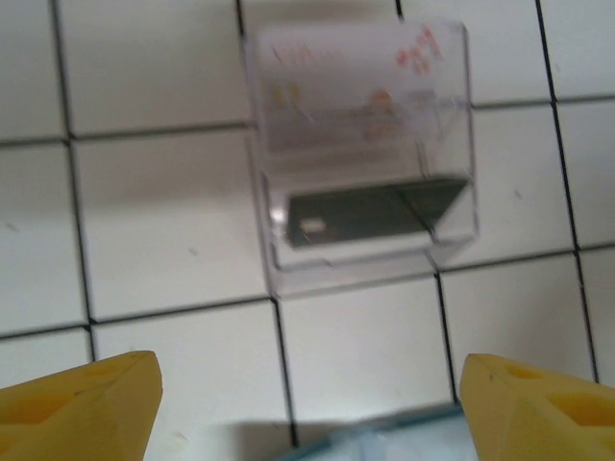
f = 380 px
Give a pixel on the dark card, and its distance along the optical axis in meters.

369,213, 0.19 meters

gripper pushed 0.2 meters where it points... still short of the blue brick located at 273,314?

No blue brick in view.

